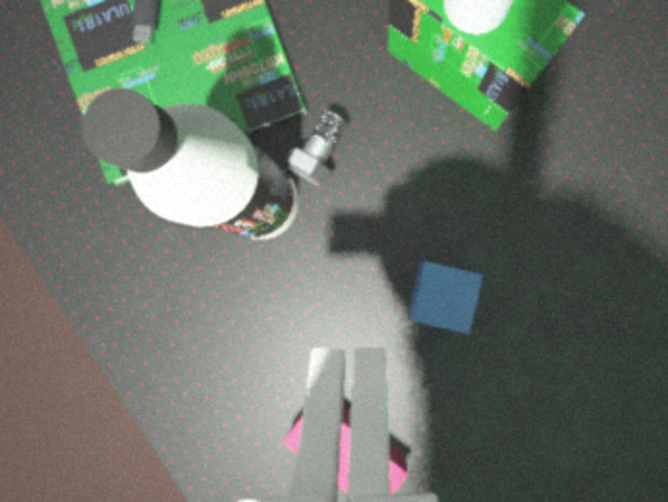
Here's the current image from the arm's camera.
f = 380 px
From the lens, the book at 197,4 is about 324 mm away.
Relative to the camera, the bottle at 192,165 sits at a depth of 181 mm.
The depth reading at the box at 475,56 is 234 mm.
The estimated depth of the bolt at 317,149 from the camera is 288 mm.
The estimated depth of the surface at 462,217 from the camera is 294 mm.
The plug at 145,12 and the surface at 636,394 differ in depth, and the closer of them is the surface at 636,394.
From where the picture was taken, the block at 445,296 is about 255 mm away.
